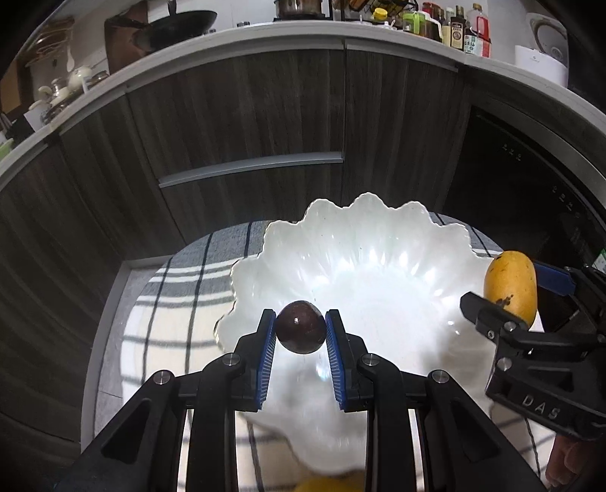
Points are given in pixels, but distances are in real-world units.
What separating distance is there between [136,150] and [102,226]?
1.373 feet

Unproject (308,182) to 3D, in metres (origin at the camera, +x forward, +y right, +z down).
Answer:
(0.715, 0.029, -0.233)

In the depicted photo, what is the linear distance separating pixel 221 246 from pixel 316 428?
269 mm

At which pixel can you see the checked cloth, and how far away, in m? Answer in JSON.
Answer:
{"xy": [178, 288], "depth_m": 0.282}

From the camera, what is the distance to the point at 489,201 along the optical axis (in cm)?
50.0

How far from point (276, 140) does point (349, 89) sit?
25.5 cm

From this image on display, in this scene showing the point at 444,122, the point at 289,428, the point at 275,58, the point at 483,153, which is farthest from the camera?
the point at 444,122

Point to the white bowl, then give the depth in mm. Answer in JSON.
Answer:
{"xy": [364, 288], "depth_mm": 264}

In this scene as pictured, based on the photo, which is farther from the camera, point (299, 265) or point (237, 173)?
point (237, 173)

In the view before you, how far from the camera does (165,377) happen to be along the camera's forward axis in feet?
0.197

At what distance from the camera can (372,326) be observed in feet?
0.763

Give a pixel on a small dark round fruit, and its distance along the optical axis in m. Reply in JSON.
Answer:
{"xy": [300, 332], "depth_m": 0.108}

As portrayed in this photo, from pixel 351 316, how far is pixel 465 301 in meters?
0.138

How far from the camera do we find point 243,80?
1.522 ft

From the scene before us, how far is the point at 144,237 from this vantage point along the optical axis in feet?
2.634

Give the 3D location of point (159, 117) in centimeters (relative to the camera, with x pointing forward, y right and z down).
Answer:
(49.0, -39.9, -39.3)

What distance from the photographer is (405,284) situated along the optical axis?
258 millimetres

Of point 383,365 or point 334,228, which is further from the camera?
point 334,228

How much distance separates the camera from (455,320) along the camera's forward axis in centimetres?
21.4

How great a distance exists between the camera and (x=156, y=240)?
0.823m
